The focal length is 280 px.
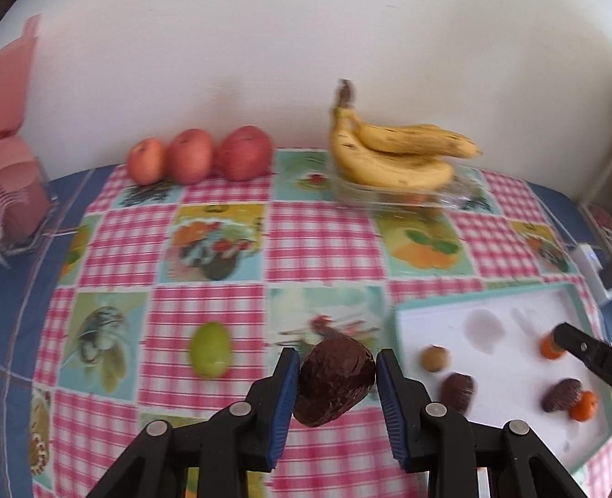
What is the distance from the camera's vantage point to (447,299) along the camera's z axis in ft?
0.80

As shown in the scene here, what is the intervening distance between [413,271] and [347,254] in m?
0.07

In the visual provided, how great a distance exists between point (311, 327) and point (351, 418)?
90mm

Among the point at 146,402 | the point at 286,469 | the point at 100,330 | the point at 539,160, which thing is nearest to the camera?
the point at 286,469

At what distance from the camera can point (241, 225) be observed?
32.0 cm

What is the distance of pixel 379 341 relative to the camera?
0.24 m

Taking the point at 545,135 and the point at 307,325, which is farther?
the point at 545,135

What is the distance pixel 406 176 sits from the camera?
300mm

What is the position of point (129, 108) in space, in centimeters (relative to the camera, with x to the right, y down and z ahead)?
(-28.9, -23.5, 35.2)

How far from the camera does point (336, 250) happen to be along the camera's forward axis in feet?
0.99

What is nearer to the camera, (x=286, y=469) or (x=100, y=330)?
(x=286, y=469)

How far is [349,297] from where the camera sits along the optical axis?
0.27 meters

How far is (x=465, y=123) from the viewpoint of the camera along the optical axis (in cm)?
39.2

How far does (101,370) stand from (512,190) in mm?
672

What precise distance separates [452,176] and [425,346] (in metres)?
0.23

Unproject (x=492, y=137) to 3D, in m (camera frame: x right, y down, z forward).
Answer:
(0.329, -0.216, 0.404)

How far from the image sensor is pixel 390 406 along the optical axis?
77mm

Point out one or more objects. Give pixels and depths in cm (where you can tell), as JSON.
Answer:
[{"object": "pink box", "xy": [2, 178]}, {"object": "white tray", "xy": [513, 300], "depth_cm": 26.7}, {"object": "green fruit", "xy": [210, 355], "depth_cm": 20.1}]
